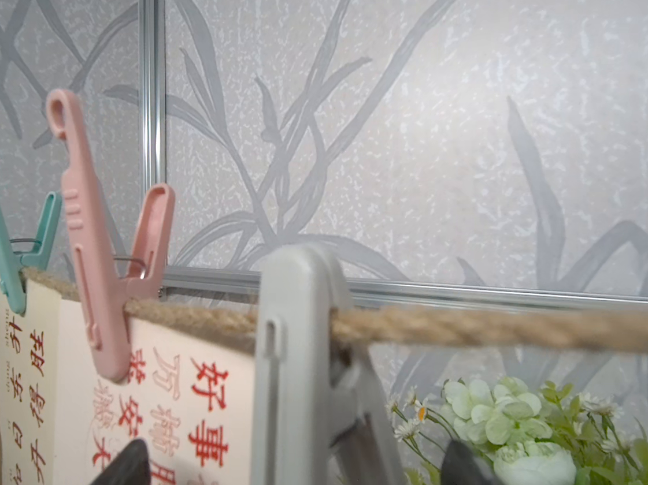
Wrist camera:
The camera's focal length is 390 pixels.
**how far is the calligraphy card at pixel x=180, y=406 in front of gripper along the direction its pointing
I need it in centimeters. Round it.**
1 cm

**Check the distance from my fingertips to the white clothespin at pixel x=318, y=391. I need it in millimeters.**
44 mm

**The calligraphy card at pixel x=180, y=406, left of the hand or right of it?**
left

